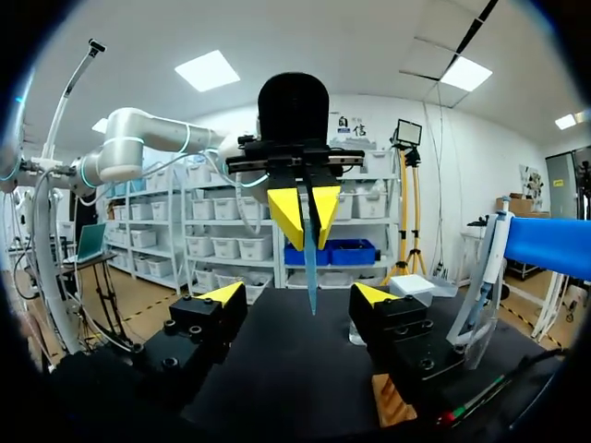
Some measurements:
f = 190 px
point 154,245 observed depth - 2.47 m
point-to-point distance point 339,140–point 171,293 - 2.92 m
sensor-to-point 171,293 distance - 1.98 m
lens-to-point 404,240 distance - 1.55 m
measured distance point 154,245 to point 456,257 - 4.56 m
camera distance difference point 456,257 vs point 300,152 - 1.86 m
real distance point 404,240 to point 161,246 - 3.19 m
